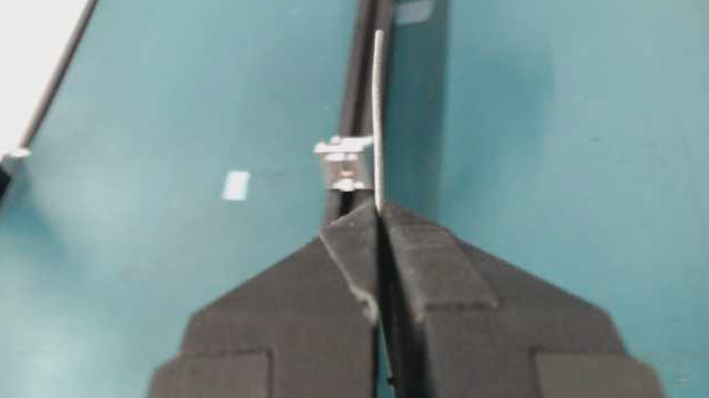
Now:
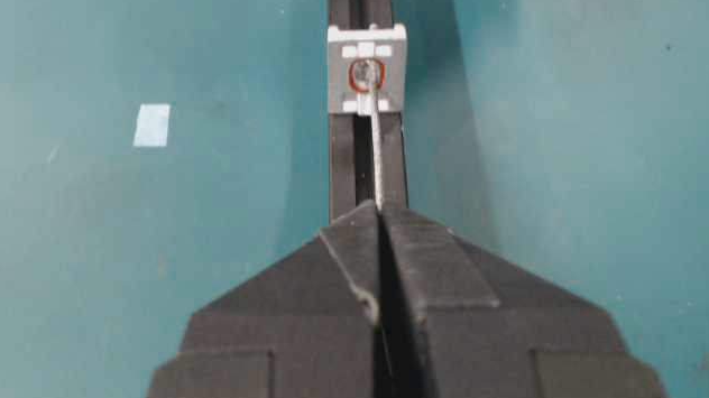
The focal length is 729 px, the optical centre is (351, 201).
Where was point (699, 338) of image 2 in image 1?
hidden
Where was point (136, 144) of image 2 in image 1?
[222, 197]
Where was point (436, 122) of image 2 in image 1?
[417, 189]
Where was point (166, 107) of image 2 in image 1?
[246, 172]
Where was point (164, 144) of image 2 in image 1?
[243, 198]
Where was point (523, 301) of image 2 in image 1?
on the gripper
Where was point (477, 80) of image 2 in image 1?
[451, 159]
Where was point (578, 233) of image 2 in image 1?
hidden
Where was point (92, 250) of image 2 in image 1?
[192, 265]
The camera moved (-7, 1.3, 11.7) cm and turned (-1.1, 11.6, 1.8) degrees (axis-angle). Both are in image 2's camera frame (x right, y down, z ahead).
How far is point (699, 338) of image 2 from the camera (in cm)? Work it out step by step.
In image 1: hidden, so can't triangulate
Estimated depth: about 20.1 cm
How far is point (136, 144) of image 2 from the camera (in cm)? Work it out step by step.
In image 1: (222, 197)
Lens distortion: small
Without the rotation = (222, 197) rotated by (1.1, -11.6, -1.8) degrees = (62, 189)
Disparity in x = 62 - 136 = -74 px
Pixels from centre = 62 - 351 = -289 px
Depth = (focal length * move right - pixels from centre * move ahead) / disparity = (729 * (-7) - (-289) * 11.7) / (-74) = (-5103 - (-3381.3)) / (-74) = -1721.7 / (-74) = 23.3 cm
